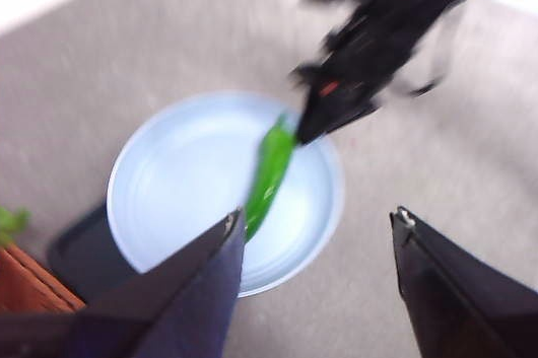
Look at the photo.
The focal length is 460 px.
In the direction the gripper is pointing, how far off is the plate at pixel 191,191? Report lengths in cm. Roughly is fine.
Something like 32 cm.
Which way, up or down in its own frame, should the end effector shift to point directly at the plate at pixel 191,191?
Move the gripper down.
